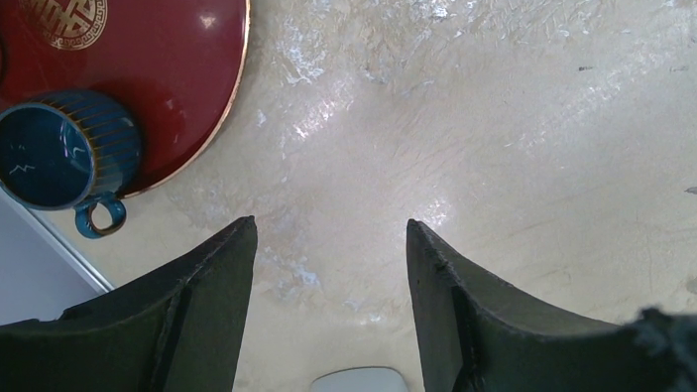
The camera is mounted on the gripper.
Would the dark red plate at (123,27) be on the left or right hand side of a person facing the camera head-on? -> right
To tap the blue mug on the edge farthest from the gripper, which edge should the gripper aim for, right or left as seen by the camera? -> left
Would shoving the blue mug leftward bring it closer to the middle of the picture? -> no
